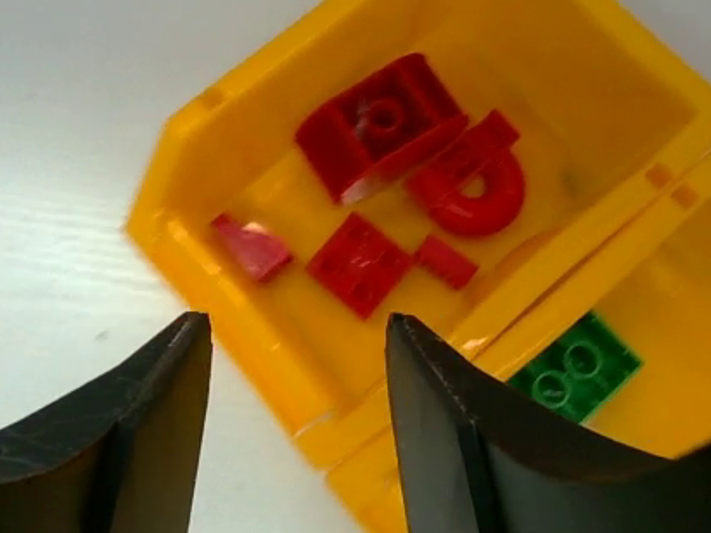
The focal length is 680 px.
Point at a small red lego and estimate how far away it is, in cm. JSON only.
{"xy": [360, 265], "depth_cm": 26.4}
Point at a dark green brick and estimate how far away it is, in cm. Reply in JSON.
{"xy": [587, 364], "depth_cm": 25.3}
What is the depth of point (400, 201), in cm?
28.8
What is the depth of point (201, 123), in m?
0.222
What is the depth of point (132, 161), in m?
0.301
